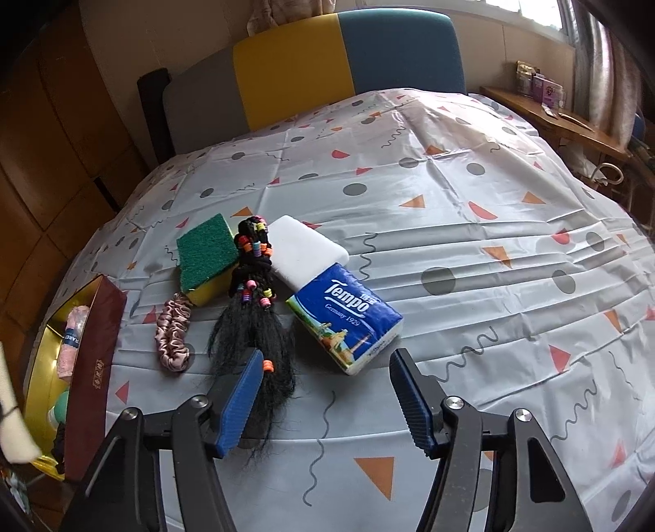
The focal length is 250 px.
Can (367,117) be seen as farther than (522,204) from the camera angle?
Yes

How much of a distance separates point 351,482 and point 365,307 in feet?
0.395

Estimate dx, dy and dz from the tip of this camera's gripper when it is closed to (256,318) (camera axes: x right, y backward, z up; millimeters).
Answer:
(-50, -44, 14)

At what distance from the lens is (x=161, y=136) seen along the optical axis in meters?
0.799

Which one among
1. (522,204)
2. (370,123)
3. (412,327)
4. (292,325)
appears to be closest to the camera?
(412,327)

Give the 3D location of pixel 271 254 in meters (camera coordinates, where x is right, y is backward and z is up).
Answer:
(-0.051, -0.234, 0.030)

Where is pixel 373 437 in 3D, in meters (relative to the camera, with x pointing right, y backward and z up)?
(0.031, -0.140, -0.099)

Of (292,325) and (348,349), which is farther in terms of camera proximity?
(292,325)

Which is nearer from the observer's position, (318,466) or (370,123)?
(318,466)

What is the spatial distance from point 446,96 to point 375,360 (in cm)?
59.3

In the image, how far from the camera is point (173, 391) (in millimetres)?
182

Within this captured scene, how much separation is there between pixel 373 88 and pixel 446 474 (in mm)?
862

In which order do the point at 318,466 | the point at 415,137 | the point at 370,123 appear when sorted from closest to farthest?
the point at 318,466
the point at 415,137
the point at 370,123

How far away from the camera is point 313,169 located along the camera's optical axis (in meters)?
0.373

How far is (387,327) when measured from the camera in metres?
0.161

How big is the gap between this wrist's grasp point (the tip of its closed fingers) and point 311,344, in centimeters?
6.4

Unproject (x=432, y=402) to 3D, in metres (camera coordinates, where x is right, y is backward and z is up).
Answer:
(0.036, -0.074, -0.039)

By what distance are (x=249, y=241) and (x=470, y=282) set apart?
7.72 inches

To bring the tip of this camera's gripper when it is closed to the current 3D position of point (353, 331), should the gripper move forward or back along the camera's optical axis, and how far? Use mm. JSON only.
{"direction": "forward", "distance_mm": 34}

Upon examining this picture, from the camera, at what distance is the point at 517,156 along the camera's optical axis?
0.248 metres

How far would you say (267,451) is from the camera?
0.145 m

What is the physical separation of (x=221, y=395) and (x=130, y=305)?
297mm

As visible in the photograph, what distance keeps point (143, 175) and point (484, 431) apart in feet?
5.537

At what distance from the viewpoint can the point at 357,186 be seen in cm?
30.7

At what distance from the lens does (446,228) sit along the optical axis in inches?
9.12

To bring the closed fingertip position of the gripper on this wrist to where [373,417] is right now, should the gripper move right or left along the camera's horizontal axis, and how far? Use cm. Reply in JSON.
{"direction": "right", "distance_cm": 3.1}

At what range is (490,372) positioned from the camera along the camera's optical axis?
0.475 ft
